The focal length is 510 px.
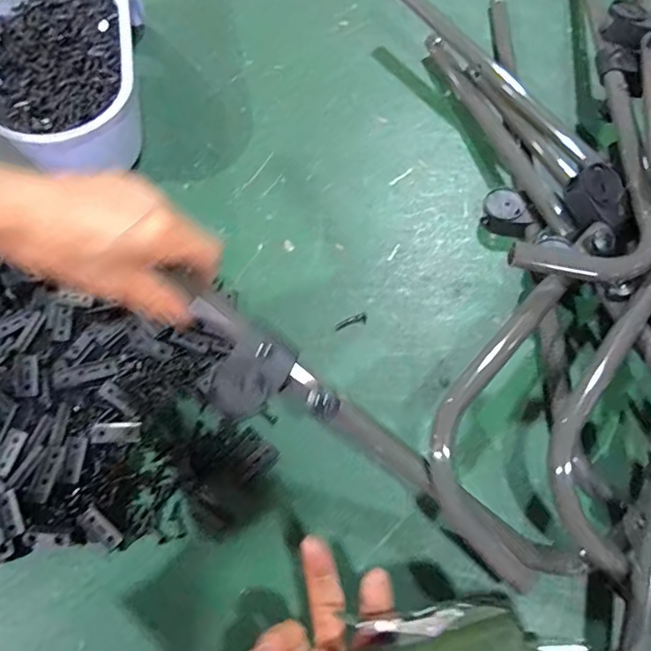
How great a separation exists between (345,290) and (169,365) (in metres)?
0.171

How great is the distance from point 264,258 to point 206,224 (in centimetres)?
7.3

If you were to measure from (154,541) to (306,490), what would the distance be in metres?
0.118

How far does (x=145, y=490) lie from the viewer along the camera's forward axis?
0.408 meters

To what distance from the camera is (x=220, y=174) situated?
1.833ft

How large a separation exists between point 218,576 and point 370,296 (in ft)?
0.863

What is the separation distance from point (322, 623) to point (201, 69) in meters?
0.614

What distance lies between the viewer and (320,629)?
306 mm

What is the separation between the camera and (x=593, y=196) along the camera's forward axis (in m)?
0.422

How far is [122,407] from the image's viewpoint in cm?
43.0

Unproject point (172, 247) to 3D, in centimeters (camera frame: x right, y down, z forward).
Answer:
(-9.2, -4.7, 31.4)

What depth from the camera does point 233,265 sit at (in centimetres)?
50.3

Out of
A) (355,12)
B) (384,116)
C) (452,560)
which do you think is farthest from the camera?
(355,12)

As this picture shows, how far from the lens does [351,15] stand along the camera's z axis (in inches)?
25.93

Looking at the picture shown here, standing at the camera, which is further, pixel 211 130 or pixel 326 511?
pixel 211 130

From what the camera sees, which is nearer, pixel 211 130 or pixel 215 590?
pixel 215 590

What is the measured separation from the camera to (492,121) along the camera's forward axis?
0.565 m

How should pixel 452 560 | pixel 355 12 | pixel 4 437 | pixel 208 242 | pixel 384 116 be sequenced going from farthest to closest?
pixel 355 12 → pixel 384 116 → pixel 4 437 → pixel 452 560 → pixel 208 242

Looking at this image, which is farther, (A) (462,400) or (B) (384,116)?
(B) (384,116)

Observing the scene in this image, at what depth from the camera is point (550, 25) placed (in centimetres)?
63.1

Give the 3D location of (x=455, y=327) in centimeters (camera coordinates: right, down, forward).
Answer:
(12.0, 0.2, 46.1)

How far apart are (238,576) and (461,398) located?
8.17 inches

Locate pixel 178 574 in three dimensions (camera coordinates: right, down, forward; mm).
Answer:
(-106, 181, 380)
